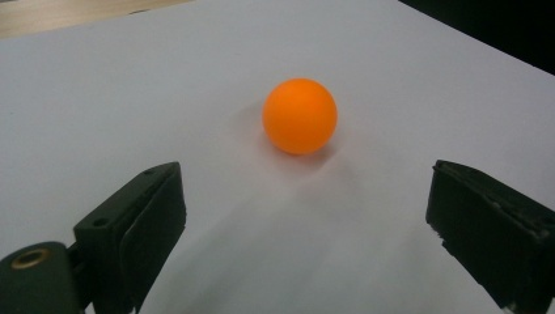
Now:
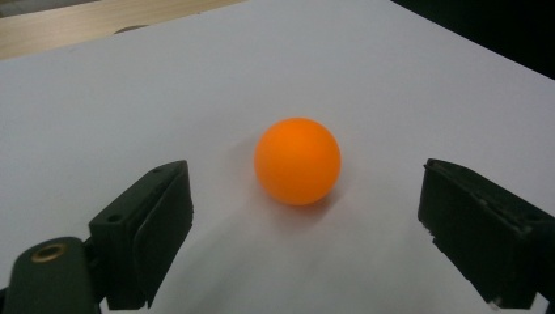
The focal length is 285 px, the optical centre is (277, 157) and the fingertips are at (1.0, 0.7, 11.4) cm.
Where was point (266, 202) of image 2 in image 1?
[271, 155]
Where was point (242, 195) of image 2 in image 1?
[250, 150]
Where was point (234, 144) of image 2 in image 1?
[242, 110]
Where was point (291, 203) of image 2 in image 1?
[293, 152]
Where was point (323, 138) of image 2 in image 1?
[322, 95]
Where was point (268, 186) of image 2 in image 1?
[274, 138]
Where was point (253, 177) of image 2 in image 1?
[260, 132]
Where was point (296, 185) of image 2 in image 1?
[299, 133]
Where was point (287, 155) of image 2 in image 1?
[291, 108]
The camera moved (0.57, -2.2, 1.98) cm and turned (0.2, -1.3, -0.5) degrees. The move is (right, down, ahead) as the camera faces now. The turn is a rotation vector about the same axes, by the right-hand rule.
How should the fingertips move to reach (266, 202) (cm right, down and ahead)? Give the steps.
In image 1: (271, 155)
Lens distortion: small
Corrected for the turn = (271, 155) rotated by (-0.2, 1.3, 0.5) degrees = (277, 156)
Shift in y = 156 − 202 = -46 px
Pixels from centre = 156 − 157 = -1 px
Depth = (focal length × move down − pixels from centre × move ahead) ÷ shift = (285 × (-2.2) − (-1) × 1.98) ÷ (-46) = (-627 − (-1.98)) ÷ (-46) = -625.02 ÷ (-46) = 13.6 cm
Right of the camera = (x − centre x) × depth ÷ focal length = (266 − 277) × 13.6 ÷ 285 = -0.5 cm
Down from the camera = (y − centre y) × depth ÷ focal length = (202 − 157) × 13.6 ÷ 285 = 2.1 cm
From the fingertips = (right, down, depth) − fingertips = (-0.5, 2.1, 13.6) − (1.0, 0.7, 11.4) = (-1.5, 1.4, 2.2) cm
Would the fingertips close on that exact spot? no
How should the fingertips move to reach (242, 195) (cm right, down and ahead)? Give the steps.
In image 1: (250, 150)
Lens distortion: small
Corrected for the turn = (250, 150) rotated by (-0.2, 1.3, 0.5) degrees = (257, 151)
Shift in y = 151 − 195 = -44 px
Pixels from centre = 151 − 157 = -6 px
Depth = (focal length × move down − pixels from centre × move ahead) ÷ shift = (285 × (-2.2) − (-6) × 1.98) ÷ (-44) = (-627 − (-11.88)) ÷ (-44) = -615.12 ÷ (-44) = 14.0 cm
Right of the camera = (x − centre x) × depth ÷ focal length = (242 − 277) × 14.0 ÷ 285 = -1.7 cm
Down from the camera = (y − centre y) × depth ÷ focal length = (195 − 157) × 14.0 ÷ 285 = 1.9 cm
From the fingertips = (right, down, depth) − fingertips = (-1.7, 1.9, 14.0) − (1.0, 0.7, 11.4) = (-2.7, 1.2, 2.6) cm
Would the fingertips close on that exact spot? no
